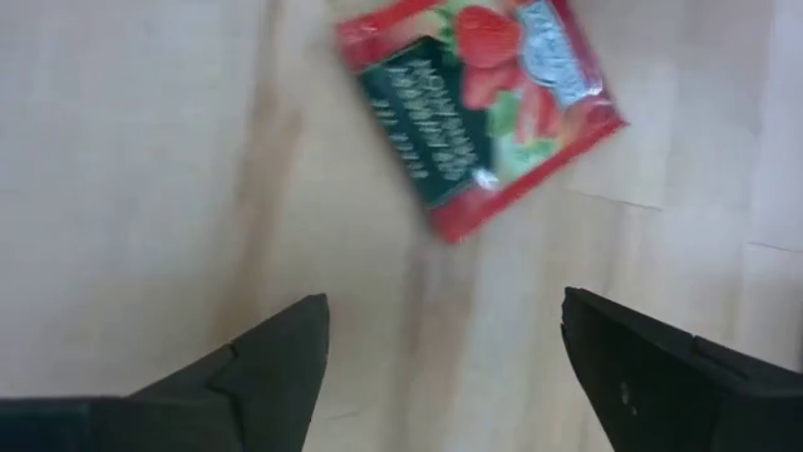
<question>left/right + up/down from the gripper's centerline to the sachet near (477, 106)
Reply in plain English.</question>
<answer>You'd go 0.4 in to the right and 1.9 in up.</answer>
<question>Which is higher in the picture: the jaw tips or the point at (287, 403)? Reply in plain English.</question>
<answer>The jaw tips are higher in the picture.</answer>
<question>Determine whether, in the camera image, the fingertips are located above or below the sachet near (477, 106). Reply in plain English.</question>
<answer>The fingertips appear below the sachet near (477, 106) in the camera image.</answer>
